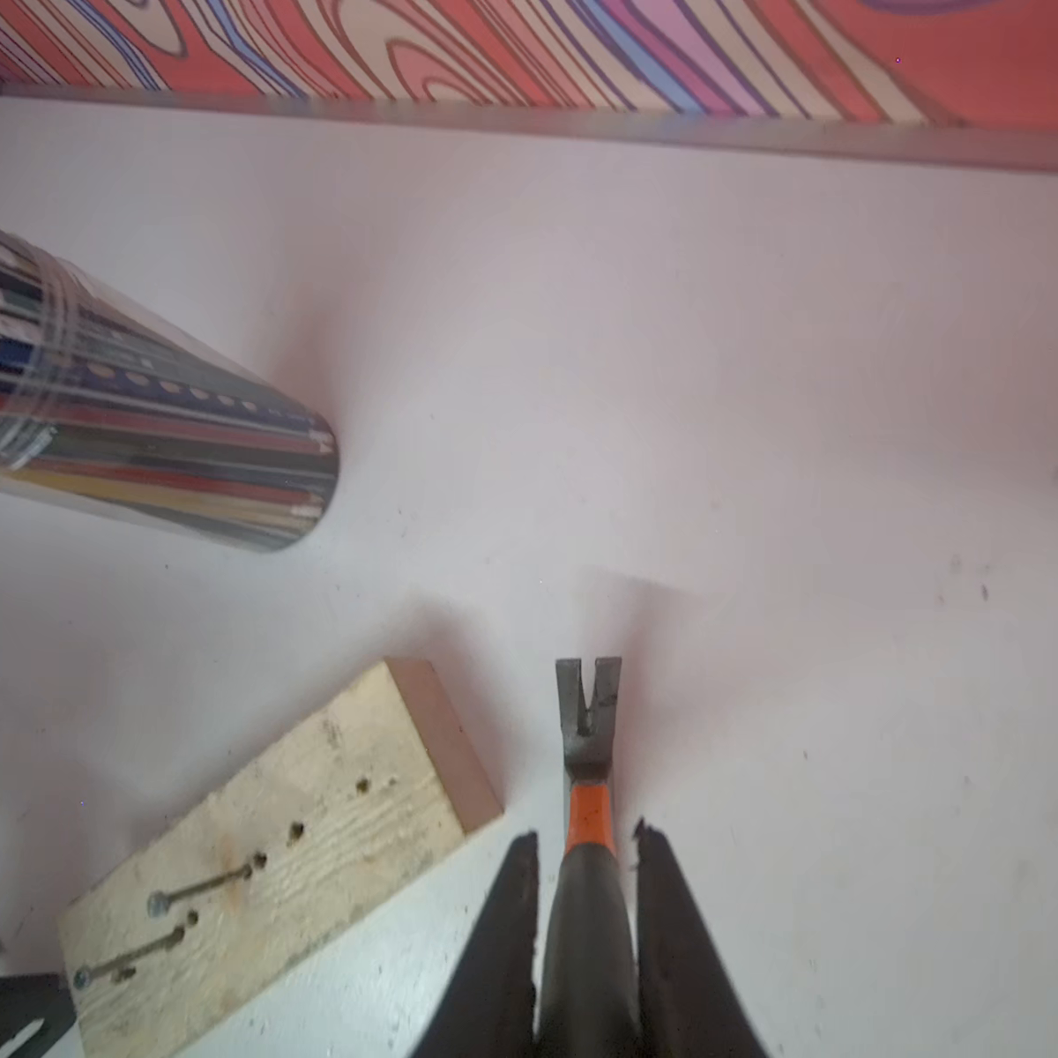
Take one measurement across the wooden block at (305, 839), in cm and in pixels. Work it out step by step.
Actual span ≈ 20.6 cm
Endpoints: (78, 1014), (458, 723)
Apparent span = √((458 - 78)² + (1014 - 723)²) = 479 px
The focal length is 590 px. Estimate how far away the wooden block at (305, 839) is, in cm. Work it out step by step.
Distance from the camera = focal length × actual span / apparent span = 590 × 20.6 / 479 = 25.4 cm
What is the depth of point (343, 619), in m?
0.32
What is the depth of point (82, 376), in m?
0.21
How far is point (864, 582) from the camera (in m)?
0.26
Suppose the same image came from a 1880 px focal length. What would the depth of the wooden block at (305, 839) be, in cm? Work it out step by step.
Distance from the camera = focal length × actual span / apparent span = 1880 × 20.6 / 479 = 80.9 cm
